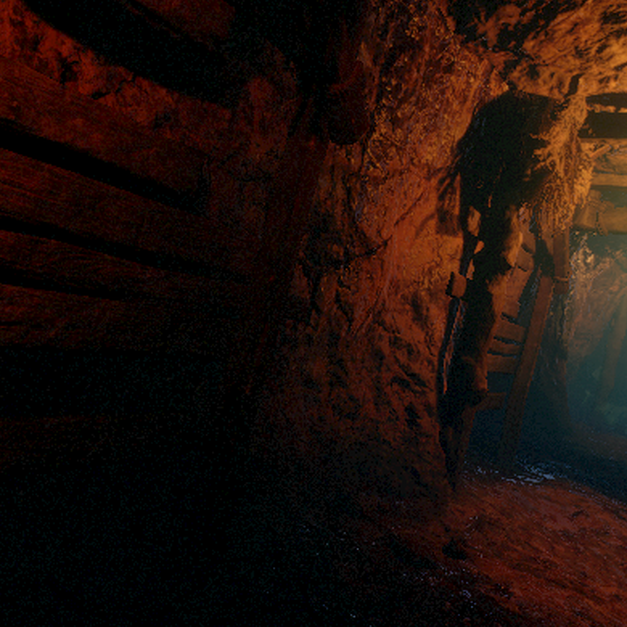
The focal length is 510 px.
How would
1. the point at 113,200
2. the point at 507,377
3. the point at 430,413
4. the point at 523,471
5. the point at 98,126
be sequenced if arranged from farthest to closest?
the point at 507,377
the point at 523,471
the point at 430,413
the point at 113,200
the point at 98,126

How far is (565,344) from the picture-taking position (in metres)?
12.2

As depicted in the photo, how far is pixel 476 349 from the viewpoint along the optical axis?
5.70 metres

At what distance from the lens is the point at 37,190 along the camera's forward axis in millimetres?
1862

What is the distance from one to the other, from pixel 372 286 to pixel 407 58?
6.38 ft

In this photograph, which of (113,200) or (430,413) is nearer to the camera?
(113,200)

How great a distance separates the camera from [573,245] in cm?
1023

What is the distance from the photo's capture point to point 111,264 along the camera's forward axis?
7.23 ft

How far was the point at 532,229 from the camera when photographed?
7660mm

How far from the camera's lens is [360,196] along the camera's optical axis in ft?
13.7

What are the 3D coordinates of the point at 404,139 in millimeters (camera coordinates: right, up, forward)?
(792, 1561, 4533)

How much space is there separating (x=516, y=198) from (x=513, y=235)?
40cm

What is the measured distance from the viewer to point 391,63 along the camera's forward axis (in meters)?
4.13

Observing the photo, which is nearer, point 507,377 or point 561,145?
point 561,145

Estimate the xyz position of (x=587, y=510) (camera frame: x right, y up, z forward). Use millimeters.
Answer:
(3183, -2275, 6549)

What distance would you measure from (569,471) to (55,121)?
9468 mm

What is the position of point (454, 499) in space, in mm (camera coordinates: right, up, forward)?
(1439, -1909, 5690)

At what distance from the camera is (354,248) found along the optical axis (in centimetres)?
422

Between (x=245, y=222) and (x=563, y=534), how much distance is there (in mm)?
5066

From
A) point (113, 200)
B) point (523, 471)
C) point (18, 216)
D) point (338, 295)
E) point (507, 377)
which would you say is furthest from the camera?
point (507, 377)

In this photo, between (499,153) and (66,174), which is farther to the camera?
(499,153)

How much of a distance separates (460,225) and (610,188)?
9.81ft

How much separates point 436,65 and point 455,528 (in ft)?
14.1
